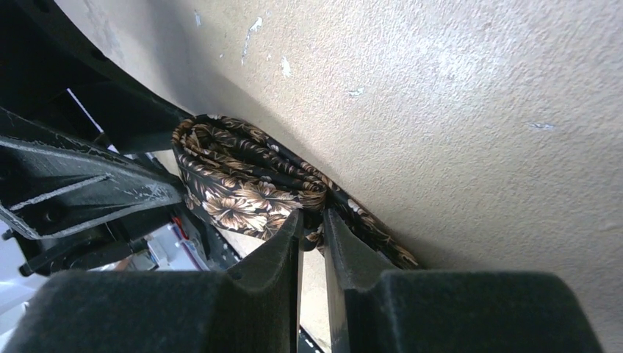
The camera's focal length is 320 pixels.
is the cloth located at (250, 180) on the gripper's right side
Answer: Nope.
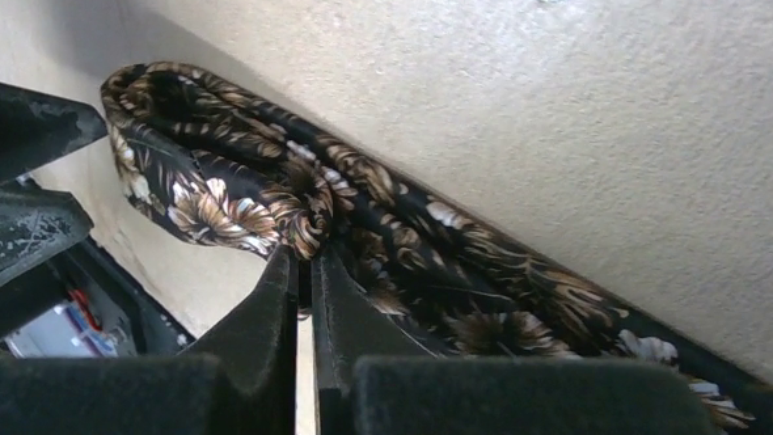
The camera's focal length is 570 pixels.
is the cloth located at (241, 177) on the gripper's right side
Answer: Nope.
